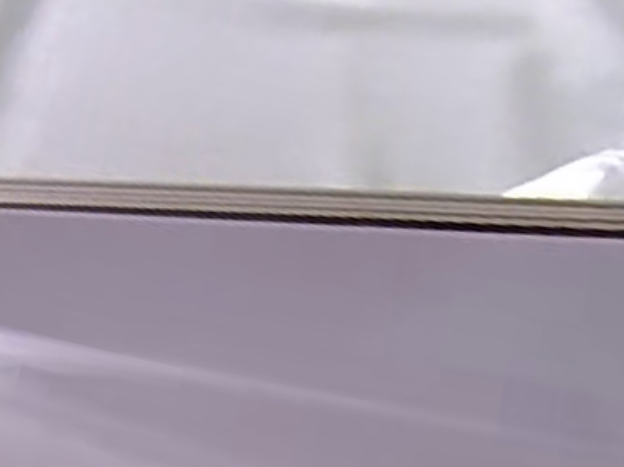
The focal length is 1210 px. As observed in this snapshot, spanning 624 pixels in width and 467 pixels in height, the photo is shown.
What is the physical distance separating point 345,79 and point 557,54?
0.146 metres

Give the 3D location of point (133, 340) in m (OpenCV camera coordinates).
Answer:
(-0.044, 0.026, 0.298)

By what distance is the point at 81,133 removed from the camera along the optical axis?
2.320ft

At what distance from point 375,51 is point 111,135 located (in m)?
0.201

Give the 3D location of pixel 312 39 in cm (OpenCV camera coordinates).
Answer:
(0.0, -13.1, 81.7)

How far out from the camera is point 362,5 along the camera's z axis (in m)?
0.859

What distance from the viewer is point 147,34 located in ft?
2.603

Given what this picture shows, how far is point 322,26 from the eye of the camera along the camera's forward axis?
0.831 metres

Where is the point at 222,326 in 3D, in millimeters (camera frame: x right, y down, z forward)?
(-22, 23, 296)

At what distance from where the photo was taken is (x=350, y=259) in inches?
11.53

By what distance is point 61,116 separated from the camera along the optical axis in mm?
715

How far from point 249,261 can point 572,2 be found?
0.632 m

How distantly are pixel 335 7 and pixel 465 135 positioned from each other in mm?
167

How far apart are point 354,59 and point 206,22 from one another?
4.06 inches

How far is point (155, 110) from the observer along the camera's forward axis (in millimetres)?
737

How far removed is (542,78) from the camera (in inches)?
31.19

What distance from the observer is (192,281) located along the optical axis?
29.6 cm

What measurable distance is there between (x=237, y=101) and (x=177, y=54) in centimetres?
6.0
